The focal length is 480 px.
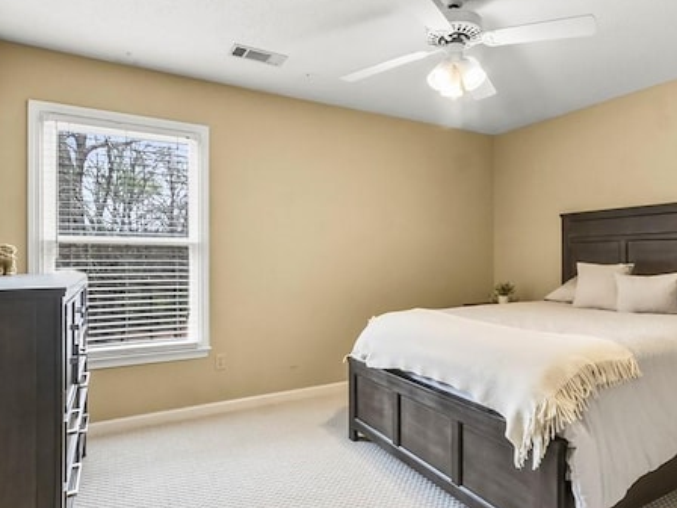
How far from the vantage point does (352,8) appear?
8.58 feet

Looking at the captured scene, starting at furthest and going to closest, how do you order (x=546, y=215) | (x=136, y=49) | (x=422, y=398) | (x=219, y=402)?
(x=546, y=215) > (x=219, y=402) > (x=136, y=49) > (x=422, y=398)

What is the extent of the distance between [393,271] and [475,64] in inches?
103

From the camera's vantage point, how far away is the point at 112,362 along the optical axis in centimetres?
357

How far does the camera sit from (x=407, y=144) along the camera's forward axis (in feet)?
15.6

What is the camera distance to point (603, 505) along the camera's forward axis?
5.86 feet

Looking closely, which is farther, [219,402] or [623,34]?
[219,402]

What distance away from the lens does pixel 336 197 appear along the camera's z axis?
4405 mm

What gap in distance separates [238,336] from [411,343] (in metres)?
1.80

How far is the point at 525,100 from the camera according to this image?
159 inches

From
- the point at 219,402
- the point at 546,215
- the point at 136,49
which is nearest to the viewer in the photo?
the point at 136,49

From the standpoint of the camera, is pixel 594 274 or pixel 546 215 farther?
pixel 546 215

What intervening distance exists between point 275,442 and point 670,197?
351 centimetres

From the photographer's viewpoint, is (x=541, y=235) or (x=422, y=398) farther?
(x=541, y=235)

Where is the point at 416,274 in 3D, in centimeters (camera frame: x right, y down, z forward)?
(81, 21, 484)

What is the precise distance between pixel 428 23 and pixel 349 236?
2.48 meters

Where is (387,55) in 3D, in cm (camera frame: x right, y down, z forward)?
(35, -137, 326)

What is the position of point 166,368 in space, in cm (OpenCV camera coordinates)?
(-126, 85, 377)

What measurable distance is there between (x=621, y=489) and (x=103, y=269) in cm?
338

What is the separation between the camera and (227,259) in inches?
156

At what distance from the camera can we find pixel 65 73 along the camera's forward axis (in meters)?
3.43

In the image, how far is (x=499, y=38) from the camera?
7.39ft

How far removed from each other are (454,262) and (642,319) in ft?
7.70
